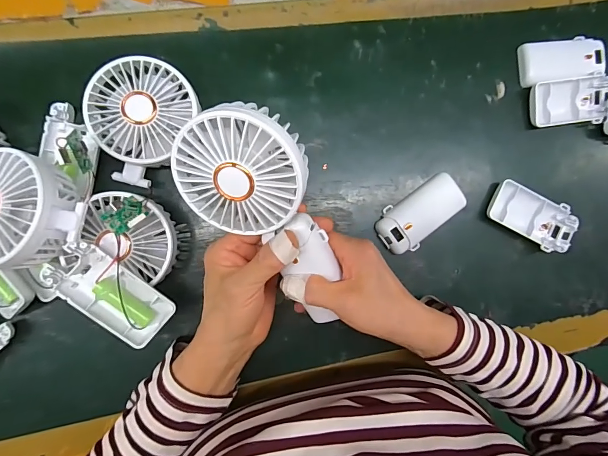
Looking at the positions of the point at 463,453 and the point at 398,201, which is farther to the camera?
the point at 398,201

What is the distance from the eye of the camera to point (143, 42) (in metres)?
0.35

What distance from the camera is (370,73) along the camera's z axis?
35.6cm

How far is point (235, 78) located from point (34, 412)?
14.17 inches

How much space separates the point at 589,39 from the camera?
360mm

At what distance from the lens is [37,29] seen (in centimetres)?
34.3

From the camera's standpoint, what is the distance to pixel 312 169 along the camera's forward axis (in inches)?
14.06

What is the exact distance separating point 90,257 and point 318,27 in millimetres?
289

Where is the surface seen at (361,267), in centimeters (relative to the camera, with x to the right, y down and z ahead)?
(4.3, 3.0, 26.4)

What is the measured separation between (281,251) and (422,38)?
0.27m

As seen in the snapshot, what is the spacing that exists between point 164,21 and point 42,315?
0.960ft

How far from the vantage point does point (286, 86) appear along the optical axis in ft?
1.16

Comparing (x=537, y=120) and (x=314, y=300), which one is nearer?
(x=314, y=300)

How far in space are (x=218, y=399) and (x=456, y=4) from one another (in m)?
0.43

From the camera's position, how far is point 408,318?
10.24 inches

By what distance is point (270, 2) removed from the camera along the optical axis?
0.35m

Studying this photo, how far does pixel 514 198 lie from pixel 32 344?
484mm

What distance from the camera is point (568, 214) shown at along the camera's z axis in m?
0.36

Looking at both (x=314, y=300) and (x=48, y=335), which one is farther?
(x=48, y=335)

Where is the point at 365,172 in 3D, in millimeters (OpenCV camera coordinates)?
(63, -55, 358)

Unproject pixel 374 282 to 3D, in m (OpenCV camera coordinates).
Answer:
(0.052, 0.040, 0.260)
